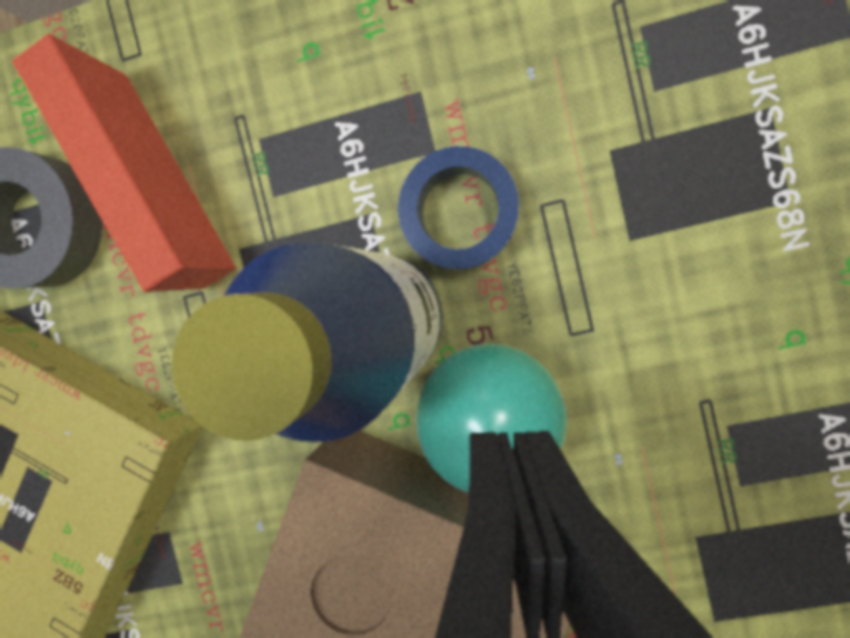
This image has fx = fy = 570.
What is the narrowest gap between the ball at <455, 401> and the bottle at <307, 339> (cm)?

0.4

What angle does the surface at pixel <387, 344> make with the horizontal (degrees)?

61

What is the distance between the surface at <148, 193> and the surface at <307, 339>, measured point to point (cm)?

14.1

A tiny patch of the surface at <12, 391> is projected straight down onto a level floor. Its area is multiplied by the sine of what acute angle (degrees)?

90

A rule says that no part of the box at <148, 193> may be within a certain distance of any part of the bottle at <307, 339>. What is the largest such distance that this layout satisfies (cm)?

4.1

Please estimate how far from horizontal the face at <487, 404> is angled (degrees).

23

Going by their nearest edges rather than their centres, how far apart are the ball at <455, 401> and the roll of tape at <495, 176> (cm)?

3.1

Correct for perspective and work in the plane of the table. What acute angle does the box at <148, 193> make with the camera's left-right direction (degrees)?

60

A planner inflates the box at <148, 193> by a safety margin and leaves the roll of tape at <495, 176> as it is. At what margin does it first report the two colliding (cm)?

7.9

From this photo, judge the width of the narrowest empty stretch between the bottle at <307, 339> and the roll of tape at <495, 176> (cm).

0.6

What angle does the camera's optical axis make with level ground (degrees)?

81

